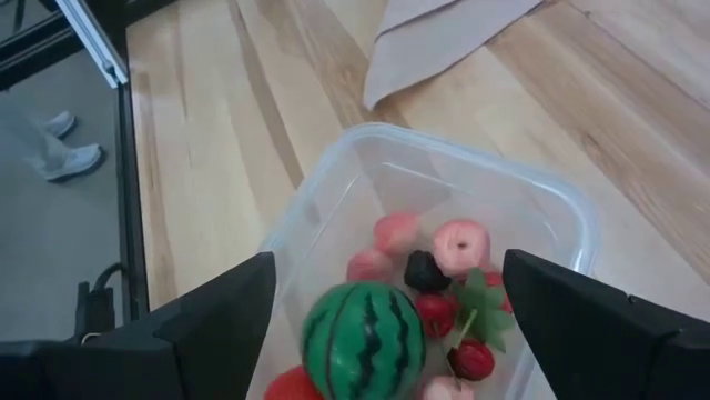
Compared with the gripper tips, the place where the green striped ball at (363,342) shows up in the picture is lower.
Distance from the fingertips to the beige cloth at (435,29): 27.0 cm.
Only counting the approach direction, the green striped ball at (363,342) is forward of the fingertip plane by 2.2 cm.
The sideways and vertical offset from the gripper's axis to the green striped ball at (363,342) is 0.7 cm to the left and 4.9 cm down.
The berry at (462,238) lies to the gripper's right.
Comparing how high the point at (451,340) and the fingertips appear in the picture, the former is lower.
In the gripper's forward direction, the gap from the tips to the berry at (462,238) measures 6.3 cm.
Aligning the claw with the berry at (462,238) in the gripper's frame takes 4.1 cm to the right and 2.2 cm down.
